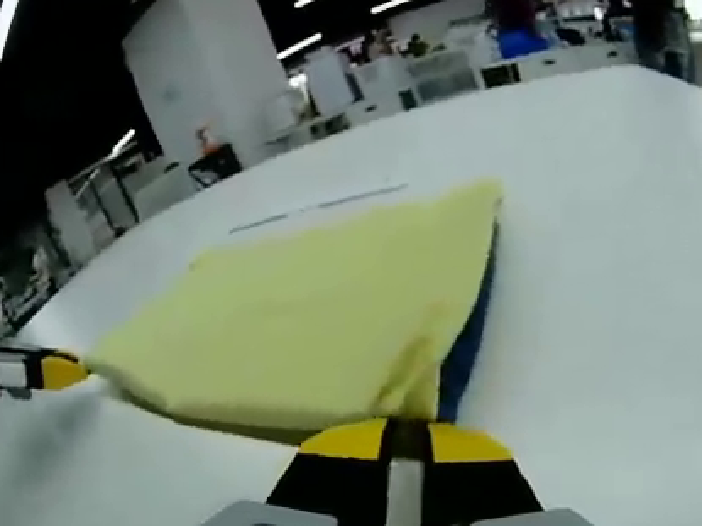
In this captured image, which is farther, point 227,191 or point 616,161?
point 227,191

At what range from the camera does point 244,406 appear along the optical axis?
6.04 inches

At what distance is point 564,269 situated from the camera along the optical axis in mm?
159

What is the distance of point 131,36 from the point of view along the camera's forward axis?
8.747 ft

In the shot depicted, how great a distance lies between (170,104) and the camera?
291.5cm

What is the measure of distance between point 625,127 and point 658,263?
245 mm

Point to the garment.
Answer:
(308, 320)

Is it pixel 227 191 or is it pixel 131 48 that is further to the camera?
pixel 131 48

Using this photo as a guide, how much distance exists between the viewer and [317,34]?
4862 millimetres

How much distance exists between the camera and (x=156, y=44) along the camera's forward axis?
2630 mm

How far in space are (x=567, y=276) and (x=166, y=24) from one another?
3.71m

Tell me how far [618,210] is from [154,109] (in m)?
3.92

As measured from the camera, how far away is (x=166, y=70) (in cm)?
273.8

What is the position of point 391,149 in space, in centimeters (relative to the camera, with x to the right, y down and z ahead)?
(6.2, -17.9, 54.3)

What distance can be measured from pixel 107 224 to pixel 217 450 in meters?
5.28

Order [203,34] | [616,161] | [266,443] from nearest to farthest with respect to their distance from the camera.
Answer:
[266,443] → [616,161] → [203,34]

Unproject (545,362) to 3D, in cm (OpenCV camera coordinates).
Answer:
(7.5, 4.0, 12.1)

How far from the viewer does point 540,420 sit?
102 mm

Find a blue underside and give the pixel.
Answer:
[469, 330]
